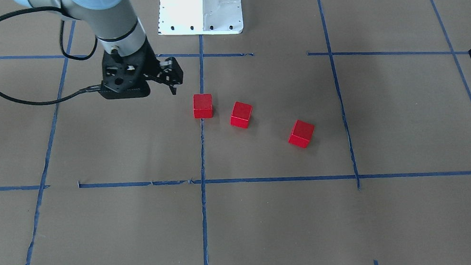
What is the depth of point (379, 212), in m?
0.818
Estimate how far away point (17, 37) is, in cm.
99.3
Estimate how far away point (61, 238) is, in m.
0.764
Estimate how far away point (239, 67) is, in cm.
98.1
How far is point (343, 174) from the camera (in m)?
0.858
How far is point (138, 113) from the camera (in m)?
0.906
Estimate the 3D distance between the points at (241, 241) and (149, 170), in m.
0.293
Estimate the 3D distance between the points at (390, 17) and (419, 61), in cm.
18.4
